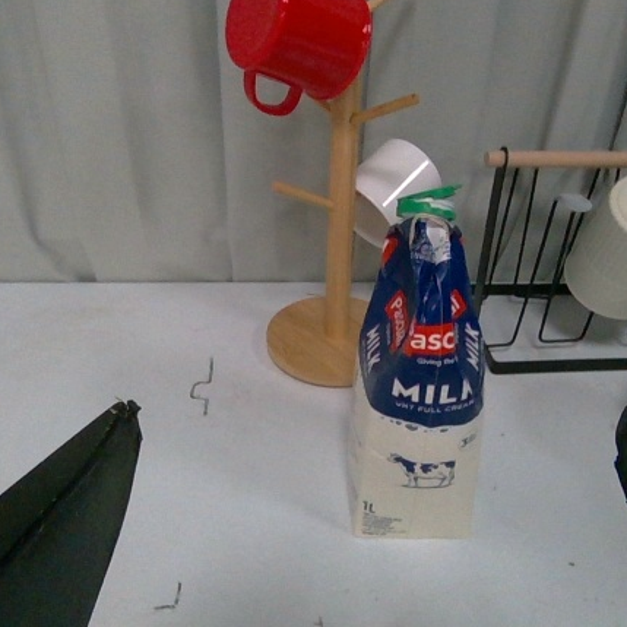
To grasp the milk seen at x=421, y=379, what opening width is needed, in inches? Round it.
3 inches or so.
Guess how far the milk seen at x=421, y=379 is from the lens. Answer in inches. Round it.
Approximately 11 inches.
